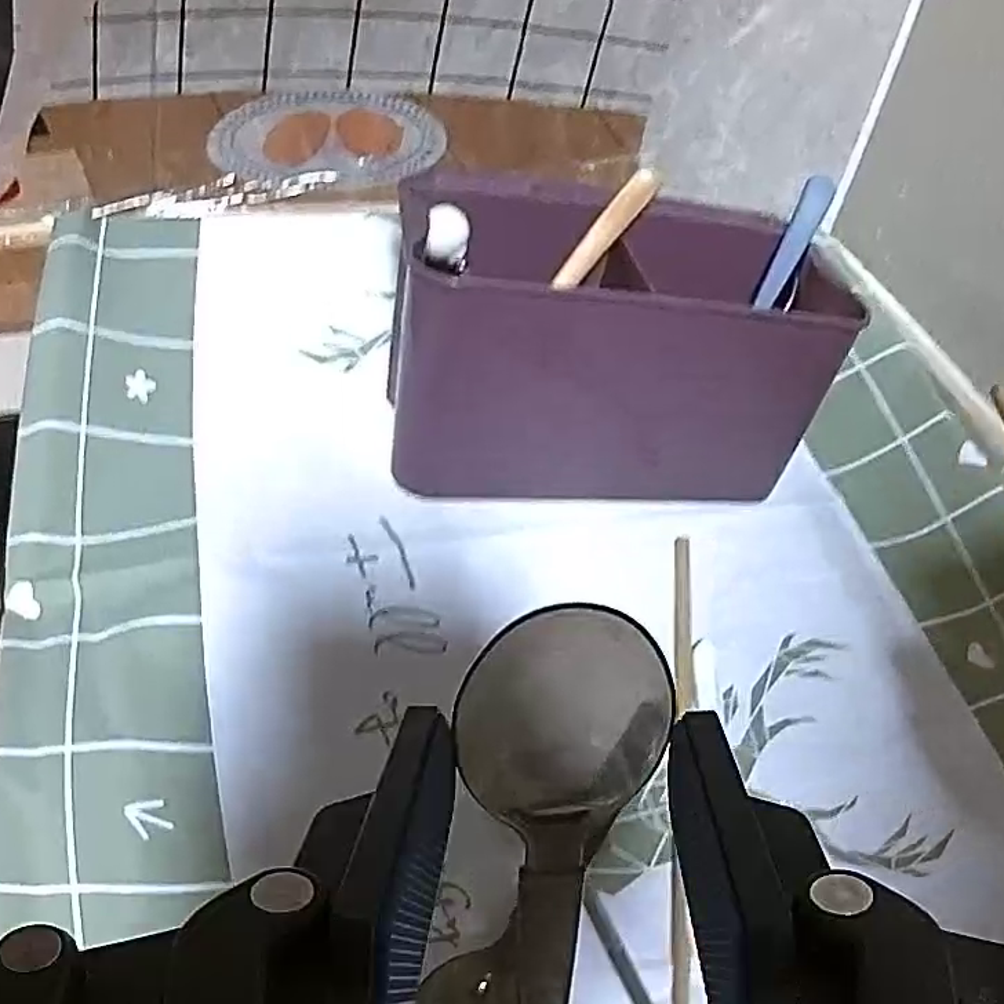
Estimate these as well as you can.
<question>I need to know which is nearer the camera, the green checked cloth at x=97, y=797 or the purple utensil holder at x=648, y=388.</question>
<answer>The green checked cloth</answer>
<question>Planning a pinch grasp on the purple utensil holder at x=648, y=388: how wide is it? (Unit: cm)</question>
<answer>~12 cm</answer>
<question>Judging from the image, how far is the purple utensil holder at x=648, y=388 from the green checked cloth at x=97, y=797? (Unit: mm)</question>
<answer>~245 mm</answer>
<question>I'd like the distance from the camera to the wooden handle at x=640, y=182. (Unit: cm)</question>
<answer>~34 cm</answer>
